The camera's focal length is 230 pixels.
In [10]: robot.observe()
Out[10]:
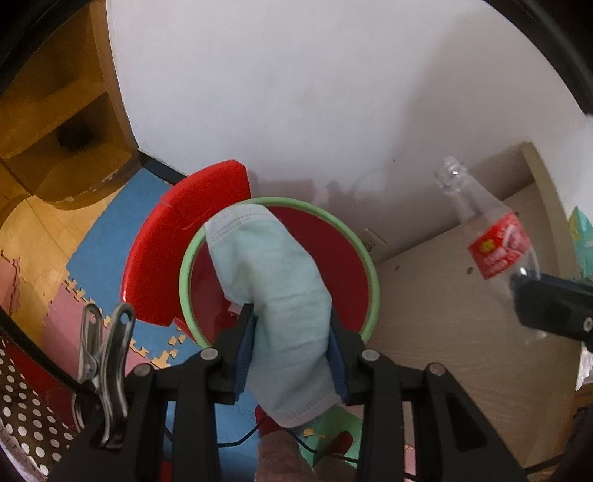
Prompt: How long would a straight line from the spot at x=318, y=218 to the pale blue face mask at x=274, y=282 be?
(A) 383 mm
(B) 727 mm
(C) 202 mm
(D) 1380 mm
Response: (C) 202 mm

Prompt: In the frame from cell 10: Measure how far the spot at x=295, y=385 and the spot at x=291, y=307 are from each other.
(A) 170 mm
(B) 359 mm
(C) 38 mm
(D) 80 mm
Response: (C) 38 mm

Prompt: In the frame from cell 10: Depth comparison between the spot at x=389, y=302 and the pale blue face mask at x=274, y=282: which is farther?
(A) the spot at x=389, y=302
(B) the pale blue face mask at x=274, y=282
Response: (A) the spot at x=389, y=302

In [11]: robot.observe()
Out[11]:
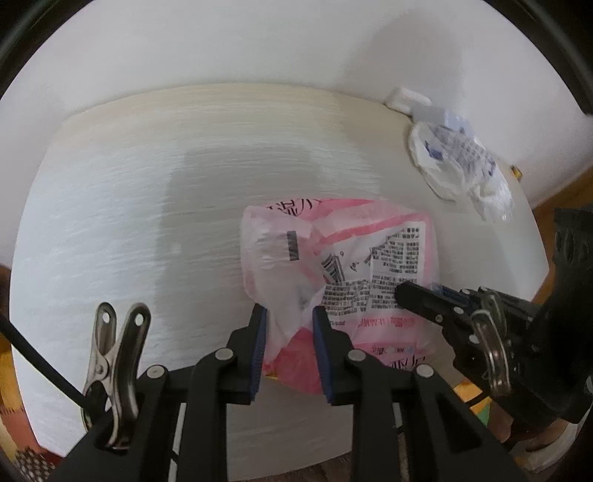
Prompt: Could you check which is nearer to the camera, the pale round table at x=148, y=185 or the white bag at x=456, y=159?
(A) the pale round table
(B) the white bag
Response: (A) the pale round table

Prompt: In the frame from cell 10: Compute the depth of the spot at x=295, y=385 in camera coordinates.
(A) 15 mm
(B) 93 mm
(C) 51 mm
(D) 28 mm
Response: (B) 93 mm

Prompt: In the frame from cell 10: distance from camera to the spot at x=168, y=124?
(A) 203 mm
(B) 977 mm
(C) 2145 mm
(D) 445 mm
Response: (D) 445 mm

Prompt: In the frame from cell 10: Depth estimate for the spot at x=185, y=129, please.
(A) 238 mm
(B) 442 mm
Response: (B) 442 mm

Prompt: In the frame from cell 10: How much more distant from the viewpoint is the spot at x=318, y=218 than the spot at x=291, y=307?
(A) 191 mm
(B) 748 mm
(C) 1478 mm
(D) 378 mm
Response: (A) 191 mm

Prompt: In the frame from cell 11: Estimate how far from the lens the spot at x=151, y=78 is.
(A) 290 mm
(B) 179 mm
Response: (B) 179 mm

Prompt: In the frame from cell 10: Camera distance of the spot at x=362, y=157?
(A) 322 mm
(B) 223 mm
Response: (A) 322 mm

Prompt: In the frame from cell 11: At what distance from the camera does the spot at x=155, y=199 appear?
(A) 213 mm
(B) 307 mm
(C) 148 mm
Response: (C) 148 mm

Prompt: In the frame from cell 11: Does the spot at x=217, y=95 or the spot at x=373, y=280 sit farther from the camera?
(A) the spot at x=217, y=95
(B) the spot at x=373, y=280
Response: (A) the spot at x=217, y=95

